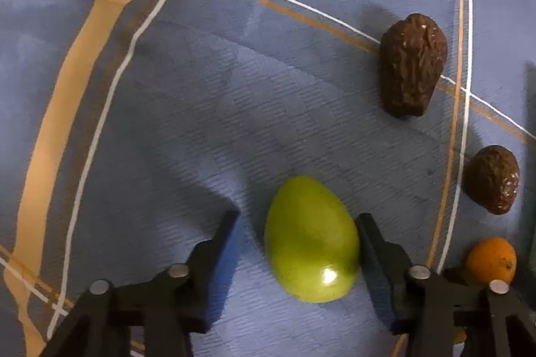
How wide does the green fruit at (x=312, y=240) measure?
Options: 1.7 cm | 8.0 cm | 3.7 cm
3.7 cm
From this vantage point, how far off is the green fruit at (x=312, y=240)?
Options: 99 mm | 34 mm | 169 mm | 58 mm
99 mm
